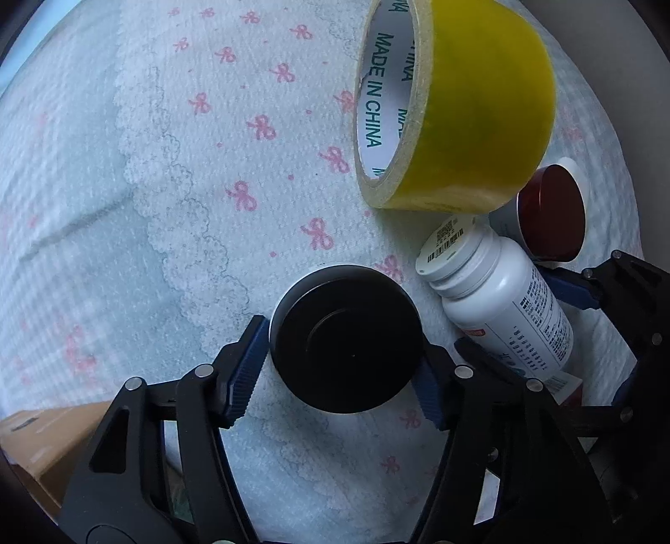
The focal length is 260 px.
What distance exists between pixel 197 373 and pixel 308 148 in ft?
0.34

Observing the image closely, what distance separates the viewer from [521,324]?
85 millimetres

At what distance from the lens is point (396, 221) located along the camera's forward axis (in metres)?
0.12

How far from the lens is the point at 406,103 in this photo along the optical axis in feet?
0.37

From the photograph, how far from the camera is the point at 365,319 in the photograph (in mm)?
76

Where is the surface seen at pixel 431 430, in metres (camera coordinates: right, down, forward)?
(0.060, 0.108, 0.125)

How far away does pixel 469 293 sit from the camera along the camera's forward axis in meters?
0.09

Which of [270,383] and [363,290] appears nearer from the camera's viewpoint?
[363,290]

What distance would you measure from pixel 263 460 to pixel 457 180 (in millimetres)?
172

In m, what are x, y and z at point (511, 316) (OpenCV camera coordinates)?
(0.072, 0.024, 0.085)

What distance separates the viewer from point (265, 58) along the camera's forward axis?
109 millimetres

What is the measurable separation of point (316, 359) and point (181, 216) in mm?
91

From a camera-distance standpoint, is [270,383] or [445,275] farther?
[270,383]

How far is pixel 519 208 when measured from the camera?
0.343 ft

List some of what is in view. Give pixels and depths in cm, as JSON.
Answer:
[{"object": "white bow-printed cloth", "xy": [167, 167], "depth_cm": 10.5}]

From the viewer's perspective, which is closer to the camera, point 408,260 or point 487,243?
point 487,243

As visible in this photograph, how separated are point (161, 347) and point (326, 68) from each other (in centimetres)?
17.5

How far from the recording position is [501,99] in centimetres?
4.1
